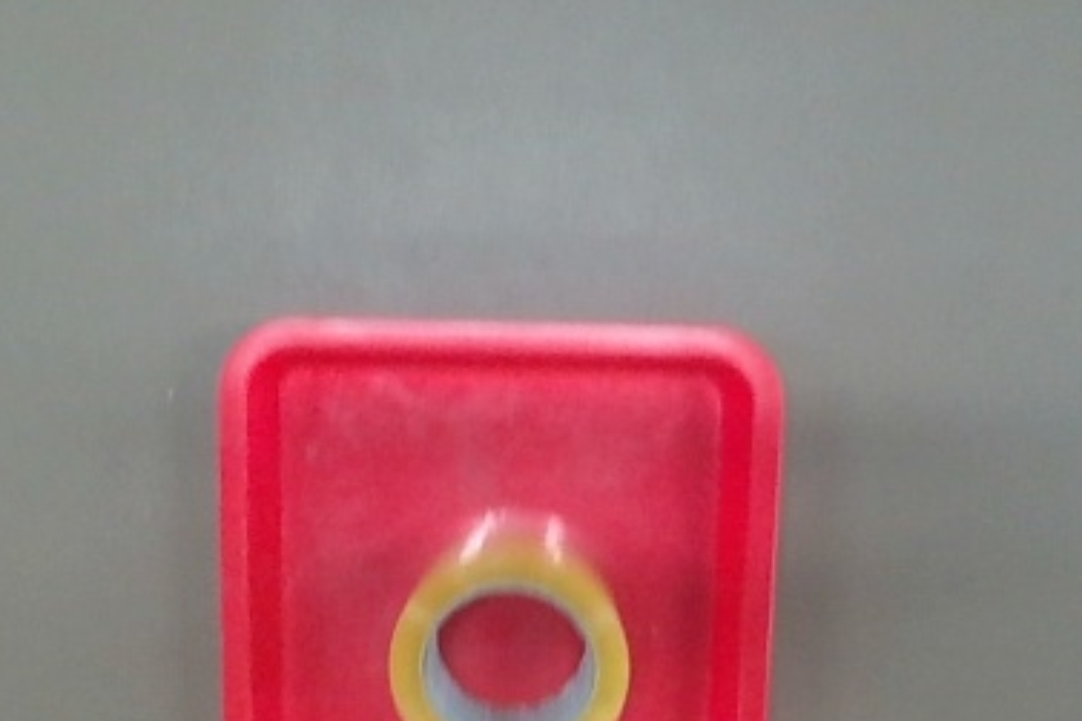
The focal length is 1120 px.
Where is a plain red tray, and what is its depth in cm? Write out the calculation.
Position in the image: (374, 438)
Opposite edges: (225, 643), (767, 661)
Apparent size = sqrt((767 - 225)^2 + (661 - 643)^2) = 542 px
Actual size: about 26.3 cm
Depth = focal length * actual size / apparent size = 1120 * 26.3 / 542 = 54.3 cm
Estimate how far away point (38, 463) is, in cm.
56.1
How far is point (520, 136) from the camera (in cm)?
53.2
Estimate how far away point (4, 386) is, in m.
0.556
